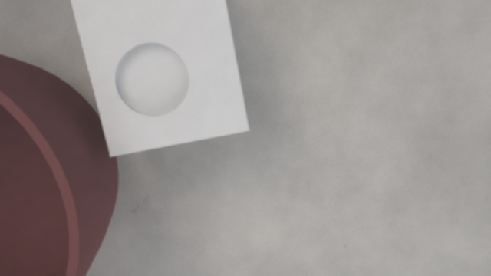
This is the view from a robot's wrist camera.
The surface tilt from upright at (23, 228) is 90°.
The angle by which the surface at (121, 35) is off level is 0°.
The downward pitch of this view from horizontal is 79°.
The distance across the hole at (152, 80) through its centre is 0.03 meters.
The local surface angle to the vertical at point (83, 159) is 1°.
